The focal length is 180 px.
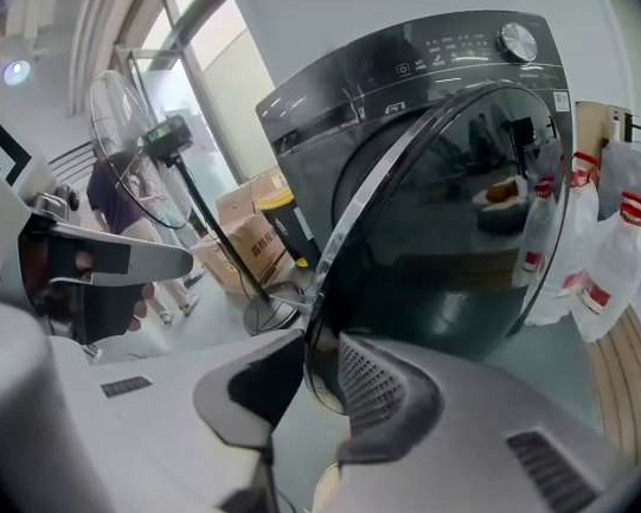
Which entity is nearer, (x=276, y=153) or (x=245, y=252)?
(x=276, y=153)

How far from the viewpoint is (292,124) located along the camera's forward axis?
0.983 ft

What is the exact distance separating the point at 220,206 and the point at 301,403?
5.148 ft

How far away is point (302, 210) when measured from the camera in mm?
437

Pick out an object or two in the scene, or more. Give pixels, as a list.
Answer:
- door (460,220)

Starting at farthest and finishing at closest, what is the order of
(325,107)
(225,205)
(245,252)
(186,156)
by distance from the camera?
1. (186,156)
2. (225,205)
3. (245,252)
4. (325,107)

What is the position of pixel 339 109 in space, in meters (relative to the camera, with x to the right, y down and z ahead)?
(0.033, -0.251, 0.249)

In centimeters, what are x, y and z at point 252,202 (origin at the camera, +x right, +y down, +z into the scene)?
(-52.1, -41.3, 128.7)

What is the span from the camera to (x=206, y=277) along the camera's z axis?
2036 mm

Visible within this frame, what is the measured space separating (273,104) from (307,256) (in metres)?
1.006

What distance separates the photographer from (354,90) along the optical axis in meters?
0.219

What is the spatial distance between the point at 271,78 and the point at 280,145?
1007mm

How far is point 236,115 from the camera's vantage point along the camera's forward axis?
1.335 metres

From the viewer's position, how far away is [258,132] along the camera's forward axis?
4.551ft

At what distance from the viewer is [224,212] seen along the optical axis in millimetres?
1451

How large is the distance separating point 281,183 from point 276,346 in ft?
5.463

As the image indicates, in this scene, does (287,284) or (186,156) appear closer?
(287,284)

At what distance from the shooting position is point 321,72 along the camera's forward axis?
0.708ft
